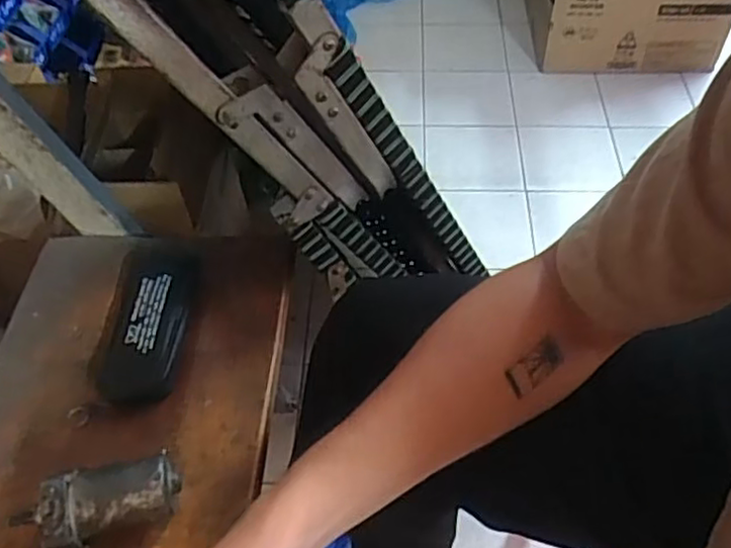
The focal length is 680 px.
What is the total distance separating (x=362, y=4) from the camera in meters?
1.705

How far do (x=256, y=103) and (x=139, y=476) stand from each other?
297mm

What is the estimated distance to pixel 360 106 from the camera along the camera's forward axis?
0.557m

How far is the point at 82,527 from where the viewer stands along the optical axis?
51.6 cm

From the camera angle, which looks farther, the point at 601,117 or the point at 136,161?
the point at 601,117

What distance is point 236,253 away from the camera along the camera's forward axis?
28.56 inches

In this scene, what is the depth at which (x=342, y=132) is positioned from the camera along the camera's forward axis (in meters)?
0.570

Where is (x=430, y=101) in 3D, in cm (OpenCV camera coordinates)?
(14.2, -37.6, 148.1)

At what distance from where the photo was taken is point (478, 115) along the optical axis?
1.432m

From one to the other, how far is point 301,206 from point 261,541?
328 mm

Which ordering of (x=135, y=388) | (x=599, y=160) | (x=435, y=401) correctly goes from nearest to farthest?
(x=435, y=401) < (x=135, y=388) < (x=599, y=160)

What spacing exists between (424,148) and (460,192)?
13.8 centimetres

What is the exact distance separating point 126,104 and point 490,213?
652mm

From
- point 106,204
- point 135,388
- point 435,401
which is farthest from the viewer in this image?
point 106,204

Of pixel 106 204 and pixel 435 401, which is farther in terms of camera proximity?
pixel 106 204

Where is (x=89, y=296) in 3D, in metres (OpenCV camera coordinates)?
(-0.275, 0.023, 0.698)

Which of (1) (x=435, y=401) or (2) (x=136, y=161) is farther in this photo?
(2) (x=136, y=161)

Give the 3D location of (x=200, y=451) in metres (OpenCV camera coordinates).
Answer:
(-0.140, 0.151, 0.590)

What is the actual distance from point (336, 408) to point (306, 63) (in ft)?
0.889

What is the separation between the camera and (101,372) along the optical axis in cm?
62.3

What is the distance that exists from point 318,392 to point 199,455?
0.122 metres

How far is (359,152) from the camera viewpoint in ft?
1.969

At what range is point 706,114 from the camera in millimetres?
303
